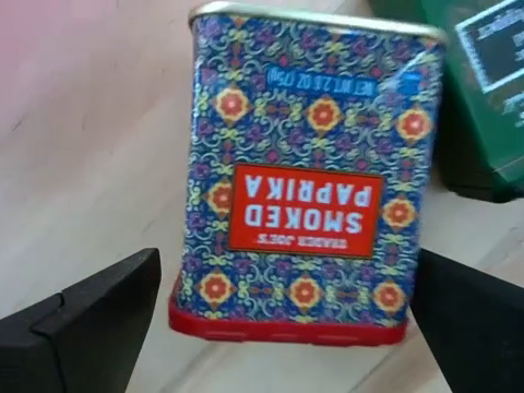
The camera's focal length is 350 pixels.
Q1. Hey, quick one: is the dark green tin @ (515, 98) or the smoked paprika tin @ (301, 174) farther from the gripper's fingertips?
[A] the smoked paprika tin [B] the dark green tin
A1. B

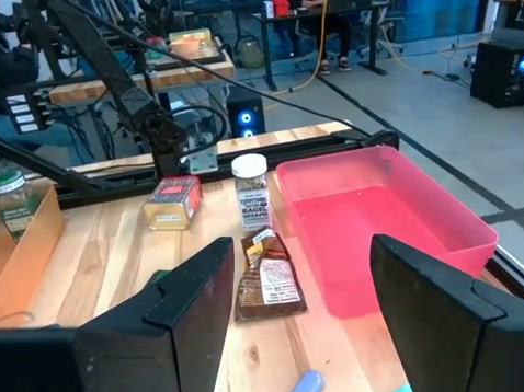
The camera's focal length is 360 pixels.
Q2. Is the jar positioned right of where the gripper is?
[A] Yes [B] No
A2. B

